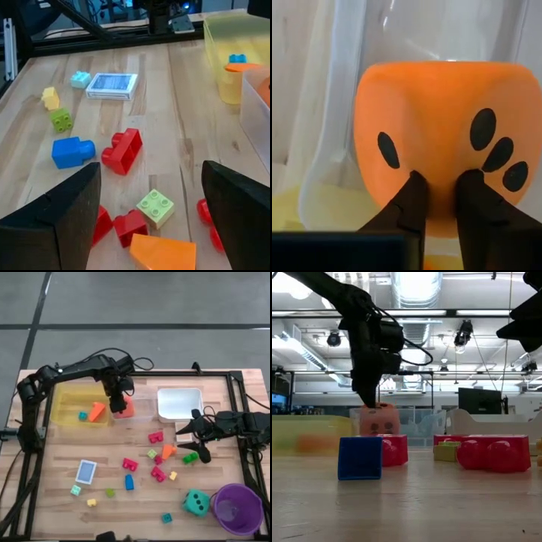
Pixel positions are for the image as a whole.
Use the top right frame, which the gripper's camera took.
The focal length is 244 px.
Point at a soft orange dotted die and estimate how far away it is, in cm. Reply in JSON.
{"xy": [450, 127], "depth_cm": 8.4}
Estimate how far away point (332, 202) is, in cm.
18.7
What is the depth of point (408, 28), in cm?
16.9
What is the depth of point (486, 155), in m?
0.098
